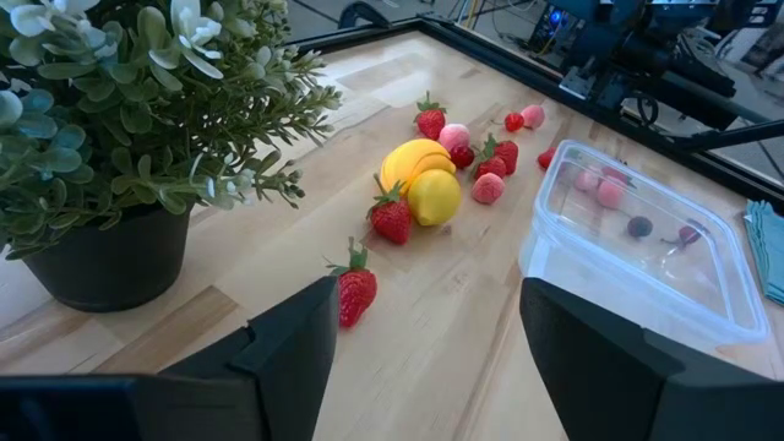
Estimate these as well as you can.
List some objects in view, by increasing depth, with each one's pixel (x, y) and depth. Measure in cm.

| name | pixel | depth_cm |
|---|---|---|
| red strawberry | [391, 217] | 28.6 |
| yellow lemon | [430, 207] | 30.5 |
| pink lychee | [488, 189] | 34.3 |
| dark purple berry | [637, 227] | 36.1 |
| pink lychee | [610, 194] | 37.4 |

